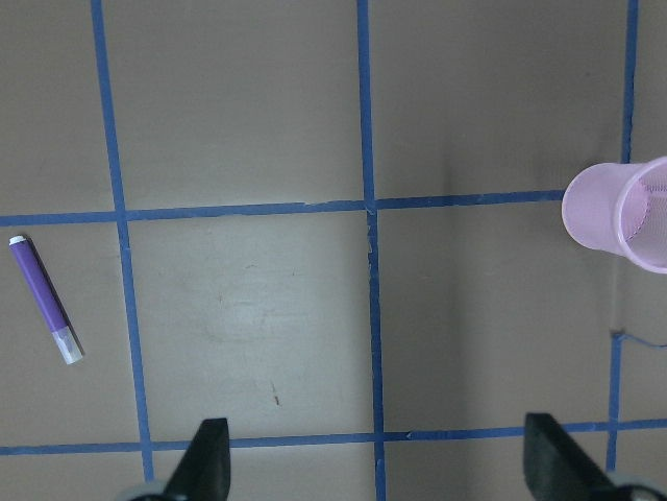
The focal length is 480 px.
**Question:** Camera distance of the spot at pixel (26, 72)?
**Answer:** 44.5 cm

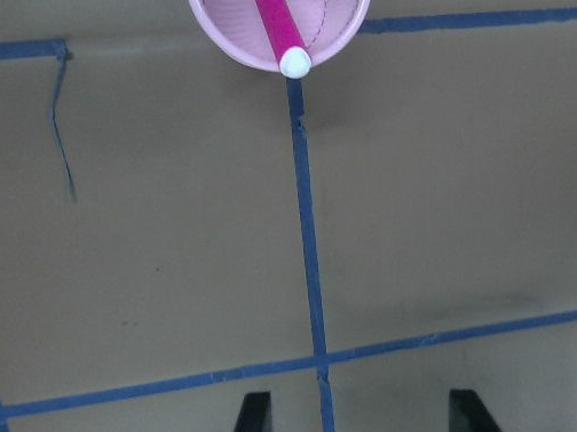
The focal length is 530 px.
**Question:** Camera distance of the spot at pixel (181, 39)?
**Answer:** 34.9 cm

